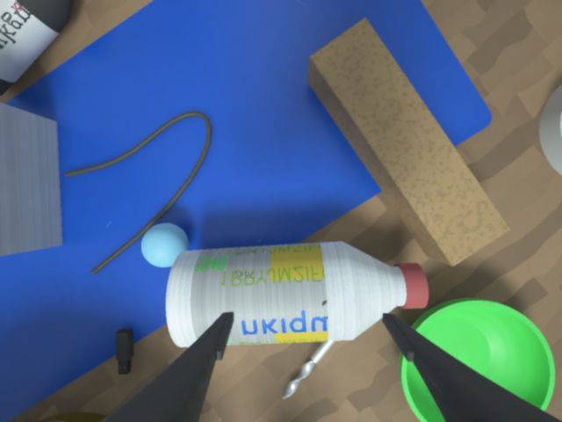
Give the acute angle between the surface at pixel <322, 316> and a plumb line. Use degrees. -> 78
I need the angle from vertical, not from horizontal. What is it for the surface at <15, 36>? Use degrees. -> 28
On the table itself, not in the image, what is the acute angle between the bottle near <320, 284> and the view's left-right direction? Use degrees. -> 4
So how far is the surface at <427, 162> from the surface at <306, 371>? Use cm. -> 18.2
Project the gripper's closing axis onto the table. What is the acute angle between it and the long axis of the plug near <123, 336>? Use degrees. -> 89
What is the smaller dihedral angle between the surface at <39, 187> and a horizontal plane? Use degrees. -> 90
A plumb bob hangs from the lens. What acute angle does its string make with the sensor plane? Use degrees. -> 87
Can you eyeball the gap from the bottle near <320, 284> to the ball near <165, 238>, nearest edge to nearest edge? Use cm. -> 0.4
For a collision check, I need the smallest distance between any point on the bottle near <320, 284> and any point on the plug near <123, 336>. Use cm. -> 6.1
